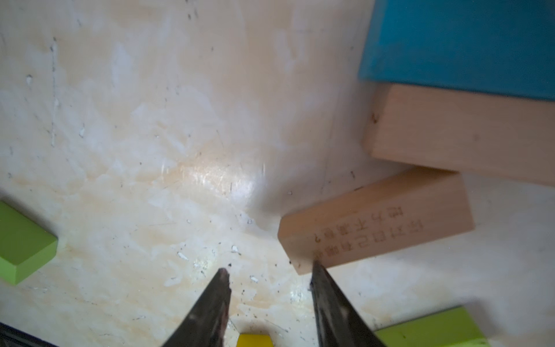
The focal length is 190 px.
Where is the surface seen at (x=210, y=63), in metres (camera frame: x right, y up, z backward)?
(-0.027, 0.043, -0.085)

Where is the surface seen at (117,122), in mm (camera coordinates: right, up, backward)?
(-83, 23, -104)

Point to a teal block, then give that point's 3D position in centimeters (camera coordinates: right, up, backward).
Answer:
(459, 45), at (5.5, 3.4, -5.7)

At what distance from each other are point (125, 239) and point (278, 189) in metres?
0.115

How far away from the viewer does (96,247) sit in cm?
14.3

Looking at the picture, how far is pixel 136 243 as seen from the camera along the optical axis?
0.438ft

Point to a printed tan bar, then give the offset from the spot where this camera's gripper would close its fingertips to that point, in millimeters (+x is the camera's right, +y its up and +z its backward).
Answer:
(375,222), offset (43, 30, 14)

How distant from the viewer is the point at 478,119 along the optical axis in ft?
0.210

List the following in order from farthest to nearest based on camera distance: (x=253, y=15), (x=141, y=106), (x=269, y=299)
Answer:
(x=269, y=299)
(x=141, y=106)
(x=253, y=15)

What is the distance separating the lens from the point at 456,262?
97mm

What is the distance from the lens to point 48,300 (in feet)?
0.598

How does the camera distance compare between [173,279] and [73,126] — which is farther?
[173,279]

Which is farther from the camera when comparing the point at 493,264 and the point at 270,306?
the point at 270,306

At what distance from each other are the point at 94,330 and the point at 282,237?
0.230 metres

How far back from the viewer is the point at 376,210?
3.14 inches

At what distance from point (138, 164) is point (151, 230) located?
0.141ft

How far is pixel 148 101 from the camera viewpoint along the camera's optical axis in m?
0.096

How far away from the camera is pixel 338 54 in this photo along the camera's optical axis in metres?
0.076

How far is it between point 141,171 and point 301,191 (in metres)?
0.091
